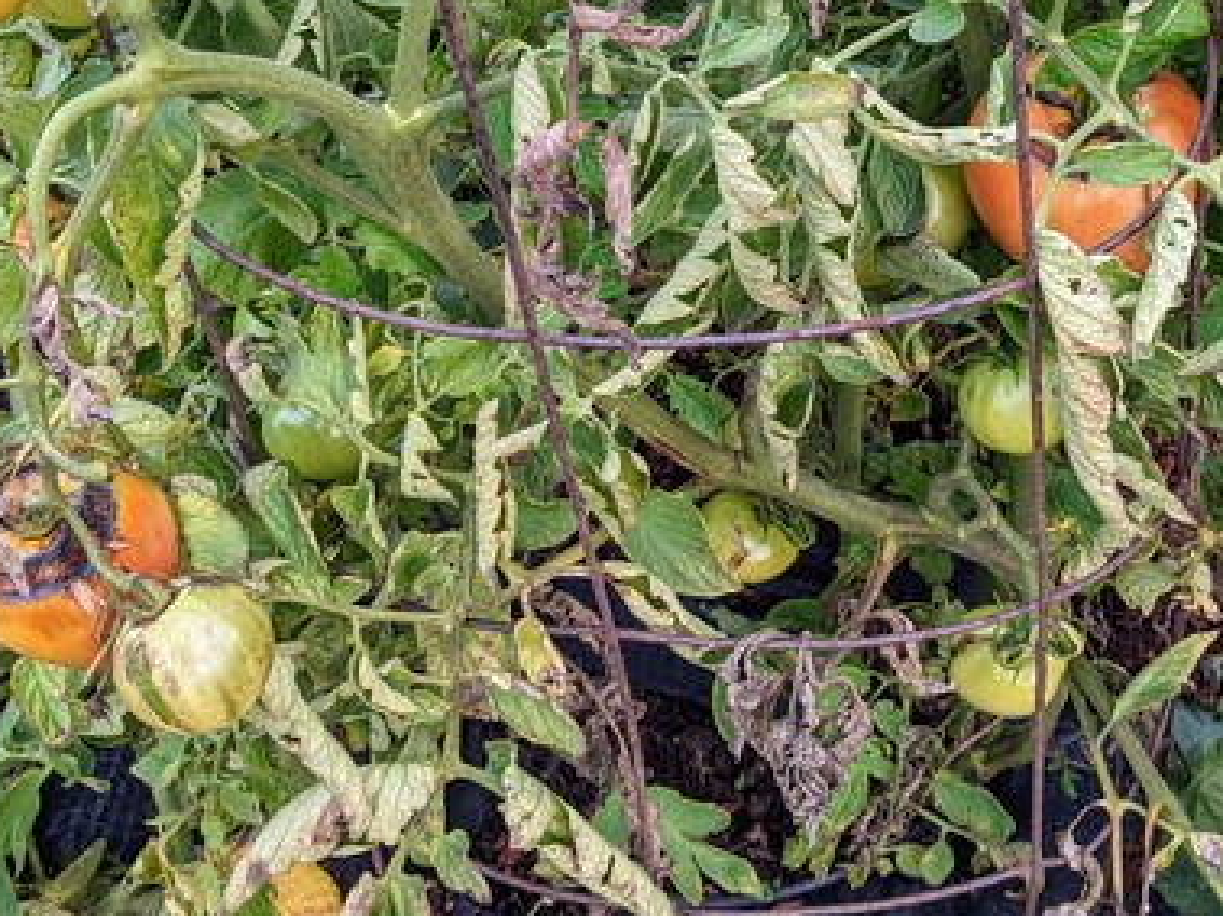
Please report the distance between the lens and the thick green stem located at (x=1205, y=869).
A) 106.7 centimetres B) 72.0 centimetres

A

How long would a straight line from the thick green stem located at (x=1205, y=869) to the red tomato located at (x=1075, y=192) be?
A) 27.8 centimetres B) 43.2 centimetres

A

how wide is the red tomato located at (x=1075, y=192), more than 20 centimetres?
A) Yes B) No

B

